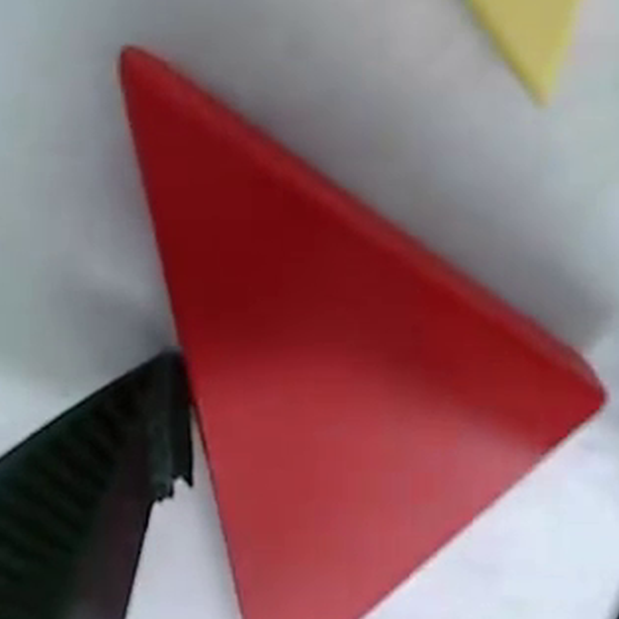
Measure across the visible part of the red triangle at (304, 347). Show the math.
Real size ≈ 4.5 cm
Edges: (188, 374), (504, 302)
Apparent size = √((504 − 188)² + (374 − 302)²) = 324 px
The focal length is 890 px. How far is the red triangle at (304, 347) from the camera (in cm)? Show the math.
Distance from the camera = focal length × real size / apparent size = 890 × 4.5 / 324 = 12.4 cm
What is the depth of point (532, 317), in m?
0.130
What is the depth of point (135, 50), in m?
0.114
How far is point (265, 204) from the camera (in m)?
0.114
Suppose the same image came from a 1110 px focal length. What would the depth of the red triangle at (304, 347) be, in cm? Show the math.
Distance from the camera = focal length × real size / apparent size = 1110 × 4.5 / 324 = 15.4 cm
